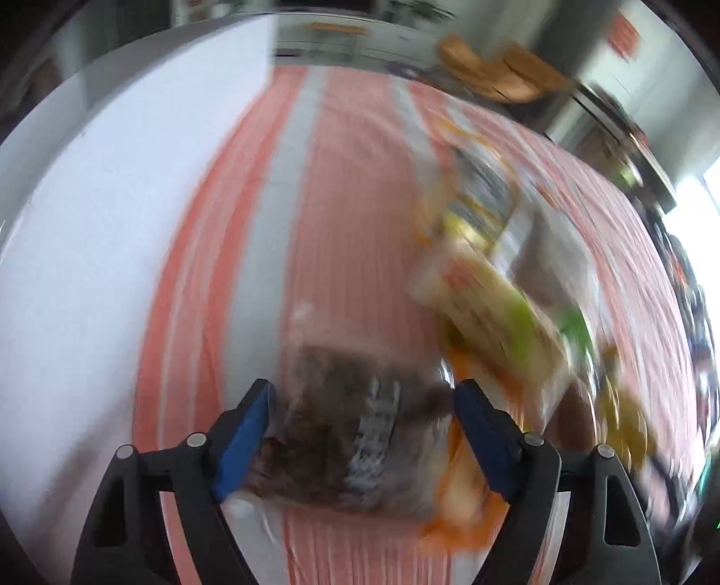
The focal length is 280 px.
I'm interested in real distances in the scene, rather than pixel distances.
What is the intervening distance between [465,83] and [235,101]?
165.0 centimetres

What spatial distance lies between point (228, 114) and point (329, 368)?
0.242 meters

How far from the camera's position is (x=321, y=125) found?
215mm

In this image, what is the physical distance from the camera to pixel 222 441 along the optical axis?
0.226 feet

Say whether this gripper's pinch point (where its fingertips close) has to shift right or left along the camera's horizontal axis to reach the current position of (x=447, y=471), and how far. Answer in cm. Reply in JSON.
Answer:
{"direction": "right", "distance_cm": 3.9}

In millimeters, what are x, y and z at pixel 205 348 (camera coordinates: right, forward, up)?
(-81, 124, -20)

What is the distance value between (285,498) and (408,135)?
11.81 inches

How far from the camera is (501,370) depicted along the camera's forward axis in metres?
0.129

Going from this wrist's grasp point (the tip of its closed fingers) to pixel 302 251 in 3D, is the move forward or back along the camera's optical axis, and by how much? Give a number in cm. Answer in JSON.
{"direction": "forward", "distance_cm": 2.7}

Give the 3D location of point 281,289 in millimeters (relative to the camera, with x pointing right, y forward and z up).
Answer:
(-45, 145, 11)

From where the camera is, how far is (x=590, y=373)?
0.374ft

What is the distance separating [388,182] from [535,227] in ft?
0.378

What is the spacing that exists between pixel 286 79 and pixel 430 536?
18.02 inches

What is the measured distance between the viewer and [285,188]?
0.175 m

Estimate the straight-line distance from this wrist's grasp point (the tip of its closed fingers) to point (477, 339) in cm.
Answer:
6.2

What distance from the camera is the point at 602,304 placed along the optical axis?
213 millimetres

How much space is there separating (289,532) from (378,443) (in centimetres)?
6.7

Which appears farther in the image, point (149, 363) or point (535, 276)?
point (535, 276)

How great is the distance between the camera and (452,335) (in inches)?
5.90

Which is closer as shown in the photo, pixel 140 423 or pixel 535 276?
pixel 140 423

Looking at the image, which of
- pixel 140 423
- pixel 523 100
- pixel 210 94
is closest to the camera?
pixel 140 423

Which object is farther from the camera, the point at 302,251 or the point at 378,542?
the point at 302,251

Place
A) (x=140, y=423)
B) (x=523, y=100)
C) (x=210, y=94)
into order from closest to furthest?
(x=140, y=423), (x=210, y=94), (x=523, y=100)

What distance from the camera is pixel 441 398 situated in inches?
4.52

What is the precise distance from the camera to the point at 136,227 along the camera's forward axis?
118 mm

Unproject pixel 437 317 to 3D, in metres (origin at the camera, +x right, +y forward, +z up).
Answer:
(0.043, 0.160, -0.005)

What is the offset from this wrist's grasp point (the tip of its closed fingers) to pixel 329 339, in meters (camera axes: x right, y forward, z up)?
(-0.018, 0.010, 0.019)
